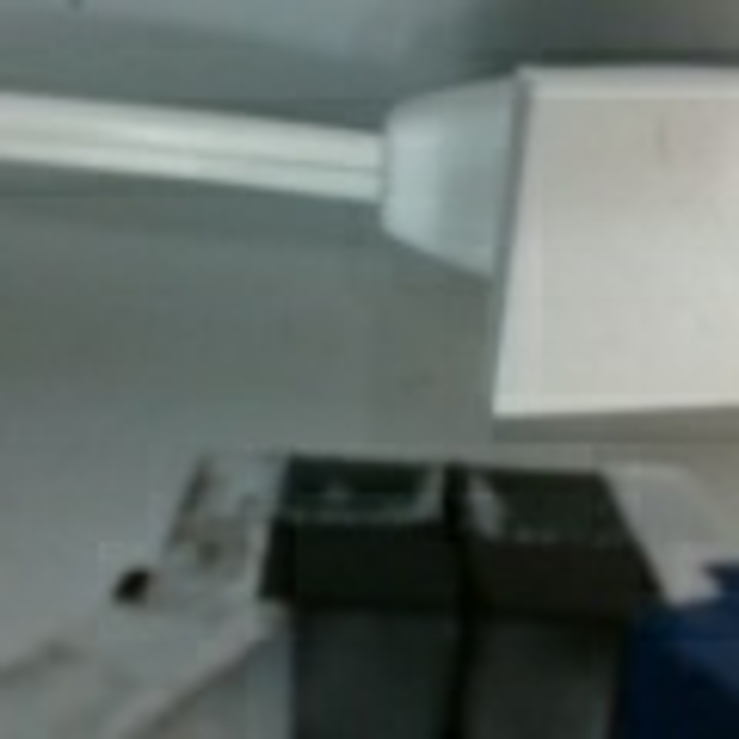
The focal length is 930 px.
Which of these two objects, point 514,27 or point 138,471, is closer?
point 514,27

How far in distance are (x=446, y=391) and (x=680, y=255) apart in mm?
43

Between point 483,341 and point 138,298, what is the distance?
1.67 inches

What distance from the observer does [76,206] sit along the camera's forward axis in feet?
0.358

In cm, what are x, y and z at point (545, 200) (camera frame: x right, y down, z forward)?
(1.2, -1.7, 8.0)

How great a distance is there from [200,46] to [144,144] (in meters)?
0.014

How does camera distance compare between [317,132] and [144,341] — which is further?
[144,341]

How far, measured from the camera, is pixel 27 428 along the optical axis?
122 mm

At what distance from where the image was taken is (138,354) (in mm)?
117

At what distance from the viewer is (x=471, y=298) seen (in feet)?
0.372

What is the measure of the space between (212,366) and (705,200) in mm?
63

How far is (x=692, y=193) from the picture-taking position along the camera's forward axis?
8.0 centimetres

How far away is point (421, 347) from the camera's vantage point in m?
0.116

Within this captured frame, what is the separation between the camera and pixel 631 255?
0.082 metres

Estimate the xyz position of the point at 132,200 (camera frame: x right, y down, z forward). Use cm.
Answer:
(-3.1, -2.3, 10.8)

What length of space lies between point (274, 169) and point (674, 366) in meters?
0.044

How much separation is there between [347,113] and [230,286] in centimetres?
2.5

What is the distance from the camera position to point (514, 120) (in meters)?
0.078

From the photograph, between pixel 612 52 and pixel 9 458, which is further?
pixel 9 458

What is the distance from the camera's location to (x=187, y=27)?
0.100m

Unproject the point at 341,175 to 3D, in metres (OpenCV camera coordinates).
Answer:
(-0.006, -0.023, 0.096)
